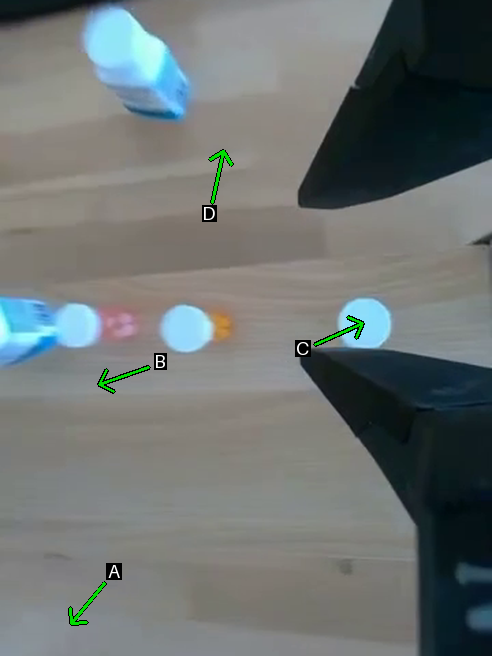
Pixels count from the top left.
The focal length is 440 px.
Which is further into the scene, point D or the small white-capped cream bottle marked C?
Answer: Point D
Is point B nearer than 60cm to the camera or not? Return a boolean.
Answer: True
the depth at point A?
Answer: 38.7cm
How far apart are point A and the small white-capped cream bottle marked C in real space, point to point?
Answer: 37.2cm
